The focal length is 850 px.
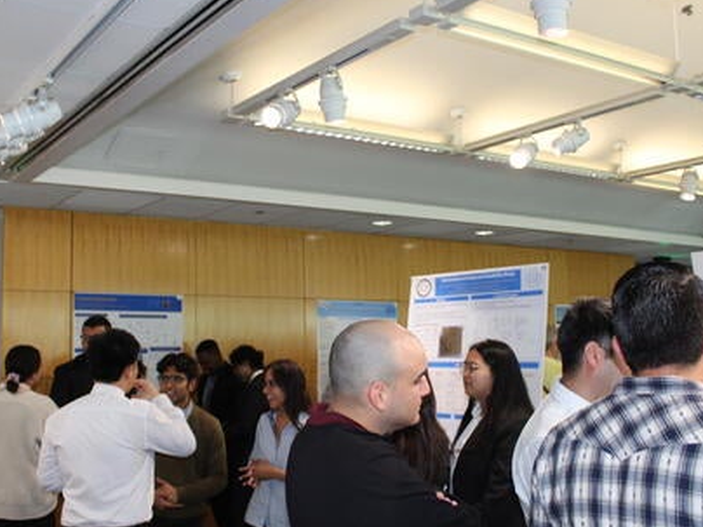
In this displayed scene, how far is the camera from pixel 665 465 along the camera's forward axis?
1546 millimetres

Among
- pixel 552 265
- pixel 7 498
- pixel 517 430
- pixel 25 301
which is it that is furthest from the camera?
pixel 552 265

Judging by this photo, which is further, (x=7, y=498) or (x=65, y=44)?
(x=7, y=498)

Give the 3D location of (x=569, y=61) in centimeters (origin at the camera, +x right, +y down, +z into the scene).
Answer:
(113, -105, 442)

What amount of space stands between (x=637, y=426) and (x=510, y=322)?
3029 mm

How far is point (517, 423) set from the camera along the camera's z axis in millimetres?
3448

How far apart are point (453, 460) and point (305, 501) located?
1972mm

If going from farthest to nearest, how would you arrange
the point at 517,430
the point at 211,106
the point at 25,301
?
the point at 25,301
the point at 211,106
the point at 517,430

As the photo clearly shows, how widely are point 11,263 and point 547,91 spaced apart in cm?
459

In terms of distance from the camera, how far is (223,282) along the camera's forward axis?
8.33 metres

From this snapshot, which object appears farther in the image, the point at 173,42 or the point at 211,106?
the point at 211,106

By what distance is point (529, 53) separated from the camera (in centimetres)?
431

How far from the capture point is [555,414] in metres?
2.64

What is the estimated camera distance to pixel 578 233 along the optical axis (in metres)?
9.64

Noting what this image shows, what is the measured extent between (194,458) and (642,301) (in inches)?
131

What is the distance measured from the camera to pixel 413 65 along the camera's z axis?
5.55 metres

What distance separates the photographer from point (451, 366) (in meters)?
4.94

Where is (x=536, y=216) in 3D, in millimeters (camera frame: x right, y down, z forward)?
(1991, -505, 9170)

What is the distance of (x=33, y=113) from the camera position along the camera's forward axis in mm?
4079

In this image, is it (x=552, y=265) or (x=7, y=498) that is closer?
(x=7, y=498)

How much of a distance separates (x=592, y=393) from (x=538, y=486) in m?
0.86

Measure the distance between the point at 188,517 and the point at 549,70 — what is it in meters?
3.60

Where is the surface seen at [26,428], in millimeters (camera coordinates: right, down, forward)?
(-1769, 901, 4631)
